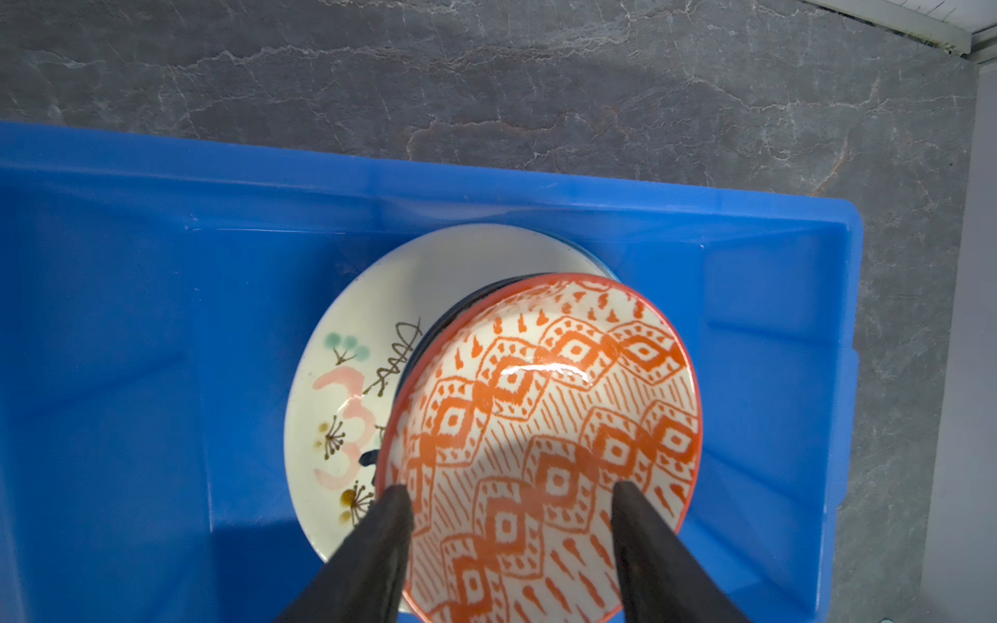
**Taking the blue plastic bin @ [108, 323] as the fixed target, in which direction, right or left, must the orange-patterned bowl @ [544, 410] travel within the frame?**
Left

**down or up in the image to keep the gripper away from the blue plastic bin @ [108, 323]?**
Down

